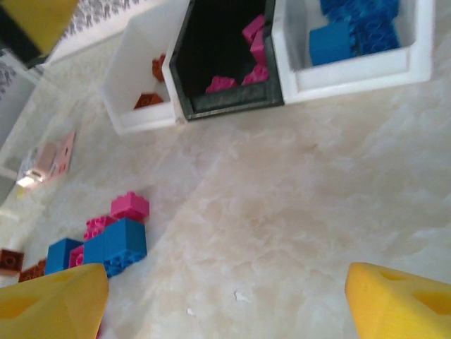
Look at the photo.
To bring the tool in line with the blue brick at <332, 42>, nudge it right.
In the photo, the white bin at <407, 63> is found to the right of the gripper.
In the plane normal to the approach direction, the tool must move to align with the black bin at <212, 49> by 2 cm to the left and 6 cm up.
